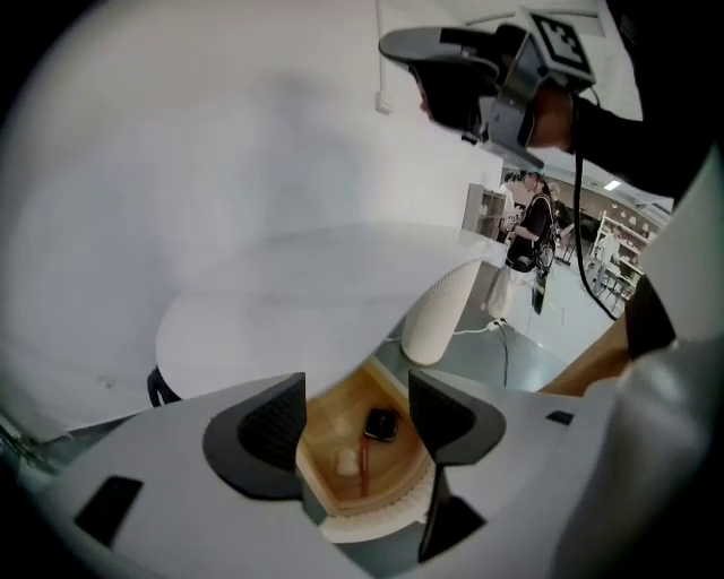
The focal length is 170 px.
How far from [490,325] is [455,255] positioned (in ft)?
3.414

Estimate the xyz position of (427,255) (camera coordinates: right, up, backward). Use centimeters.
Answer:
(19.2, 9.8, -47.1)

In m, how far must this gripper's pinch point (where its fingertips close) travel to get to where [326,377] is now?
0.094

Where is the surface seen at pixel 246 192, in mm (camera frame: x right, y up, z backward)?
(-423, 354, -511)

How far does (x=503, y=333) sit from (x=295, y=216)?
1.545 m

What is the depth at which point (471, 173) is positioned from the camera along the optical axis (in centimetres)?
112.2

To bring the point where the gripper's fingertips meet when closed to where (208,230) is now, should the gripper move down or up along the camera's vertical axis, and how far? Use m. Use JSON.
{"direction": "up", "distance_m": 0.269}

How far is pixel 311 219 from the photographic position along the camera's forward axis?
68.4cm

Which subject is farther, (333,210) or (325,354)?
(333,210)

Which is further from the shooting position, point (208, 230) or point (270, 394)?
point (208, 230)

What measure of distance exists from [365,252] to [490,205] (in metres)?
1.655

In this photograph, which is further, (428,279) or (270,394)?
(428,279)

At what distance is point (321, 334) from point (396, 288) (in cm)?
16.7

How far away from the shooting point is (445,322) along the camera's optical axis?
2.430 ft

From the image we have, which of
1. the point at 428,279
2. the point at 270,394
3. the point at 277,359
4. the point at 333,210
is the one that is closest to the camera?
the point at 270,394

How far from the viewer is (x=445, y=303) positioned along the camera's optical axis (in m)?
0.690

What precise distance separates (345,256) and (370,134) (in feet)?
2.154

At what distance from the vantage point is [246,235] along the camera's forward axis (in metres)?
0.574

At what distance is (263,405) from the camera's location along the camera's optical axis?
63 millimetres

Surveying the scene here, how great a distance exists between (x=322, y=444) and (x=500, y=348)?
1.228 m

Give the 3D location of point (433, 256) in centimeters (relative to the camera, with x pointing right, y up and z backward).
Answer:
(21.1, 9.4, -46.6)

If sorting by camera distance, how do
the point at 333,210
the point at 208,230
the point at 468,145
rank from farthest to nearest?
the point at 468,145 → the point at 333,210 → the point at 208,230

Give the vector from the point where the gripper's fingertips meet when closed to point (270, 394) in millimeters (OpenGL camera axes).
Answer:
(-54, -1, 36)

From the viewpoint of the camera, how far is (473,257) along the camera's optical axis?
0.465 meters

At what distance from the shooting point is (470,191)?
3.850 ft

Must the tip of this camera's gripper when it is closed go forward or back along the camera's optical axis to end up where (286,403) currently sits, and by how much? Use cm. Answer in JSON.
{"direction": "back", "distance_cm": 2.9}

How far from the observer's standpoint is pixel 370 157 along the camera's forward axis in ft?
2.266
